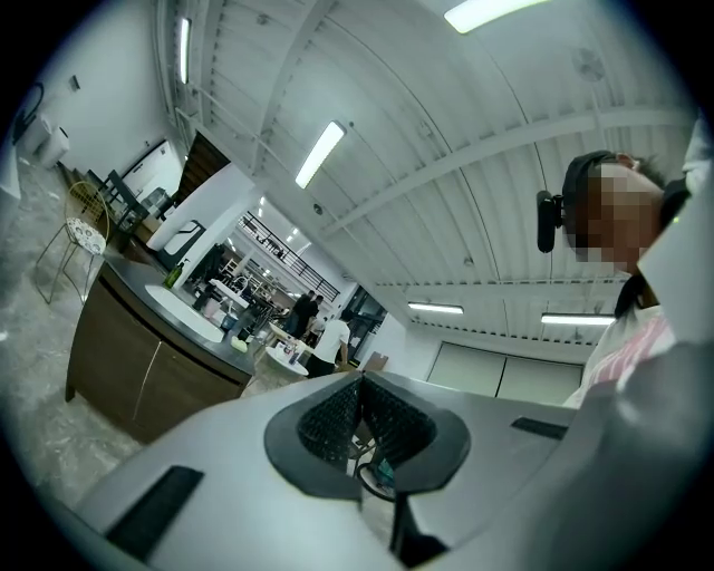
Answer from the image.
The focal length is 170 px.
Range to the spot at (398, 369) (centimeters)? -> The depth is 432.7 cm.
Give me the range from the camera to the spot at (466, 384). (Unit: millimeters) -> It's 3116 mm away.
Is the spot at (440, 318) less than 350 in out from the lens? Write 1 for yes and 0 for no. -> 1
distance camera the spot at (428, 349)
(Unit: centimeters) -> Estimated at 415.3 cm.
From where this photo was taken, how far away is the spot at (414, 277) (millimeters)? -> Roughly 3083 mm.
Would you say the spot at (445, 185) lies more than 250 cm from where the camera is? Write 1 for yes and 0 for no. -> 0
